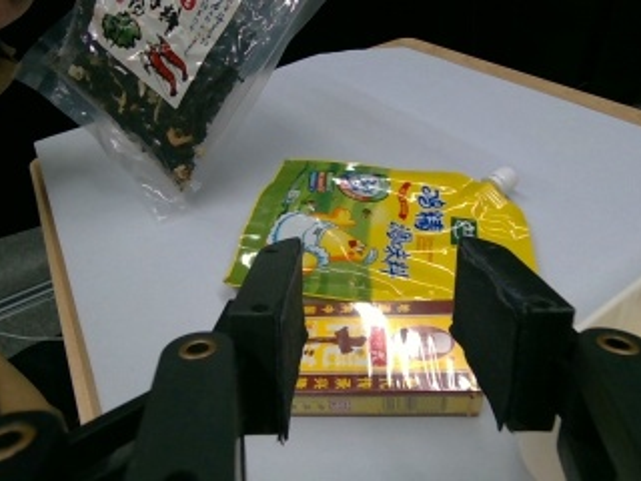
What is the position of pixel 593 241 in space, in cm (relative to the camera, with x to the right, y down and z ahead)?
(19.5, 0.1, 29.9)

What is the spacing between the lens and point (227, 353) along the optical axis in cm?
6.8

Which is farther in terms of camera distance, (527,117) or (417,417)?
(527,117)

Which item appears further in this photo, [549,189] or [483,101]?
[483,101]

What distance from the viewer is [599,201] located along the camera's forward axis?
33.0cm

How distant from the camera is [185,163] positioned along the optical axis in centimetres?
37.9

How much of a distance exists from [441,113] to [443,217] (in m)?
0.20

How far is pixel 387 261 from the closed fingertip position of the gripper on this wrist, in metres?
0.18

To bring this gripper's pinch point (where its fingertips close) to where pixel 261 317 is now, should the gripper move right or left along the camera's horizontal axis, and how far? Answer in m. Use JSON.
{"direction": "left", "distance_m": 0.024}

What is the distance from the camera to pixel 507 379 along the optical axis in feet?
0.24

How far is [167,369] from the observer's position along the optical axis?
0.06 metres

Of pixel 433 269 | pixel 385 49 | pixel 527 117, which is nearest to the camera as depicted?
pixel 433 269

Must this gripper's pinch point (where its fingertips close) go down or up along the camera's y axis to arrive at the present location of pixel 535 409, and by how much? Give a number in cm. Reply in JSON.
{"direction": "down", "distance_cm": 2.2}

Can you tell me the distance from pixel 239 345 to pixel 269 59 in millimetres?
329

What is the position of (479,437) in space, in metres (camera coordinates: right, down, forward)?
(0.078, 0.097, 0.209)

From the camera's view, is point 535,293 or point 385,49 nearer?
point 535,293

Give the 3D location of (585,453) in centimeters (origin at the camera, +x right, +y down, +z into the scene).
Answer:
(3.9, 3.2, 6.2)

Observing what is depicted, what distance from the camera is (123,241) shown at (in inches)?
14.17

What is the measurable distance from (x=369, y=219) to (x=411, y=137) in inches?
6.18

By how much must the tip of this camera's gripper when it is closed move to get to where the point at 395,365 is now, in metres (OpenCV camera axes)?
(0.024, 0.057, 0.107)

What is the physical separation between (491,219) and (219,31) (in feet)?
0.85

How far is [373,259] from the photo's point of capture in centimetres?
29.3

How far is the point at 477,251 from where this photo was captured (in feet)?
0.29

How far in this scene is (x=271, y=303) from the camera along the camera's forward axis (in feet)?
0.25

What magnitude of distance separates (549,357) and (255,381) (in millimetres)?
49

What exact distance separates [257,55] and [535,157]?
260mm

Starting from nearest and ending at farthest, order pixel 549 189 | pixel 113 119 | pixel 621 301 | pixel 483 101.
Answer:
pixel 621 301 → pixel 549 189 → pixel 113 119 → pixel 483 101
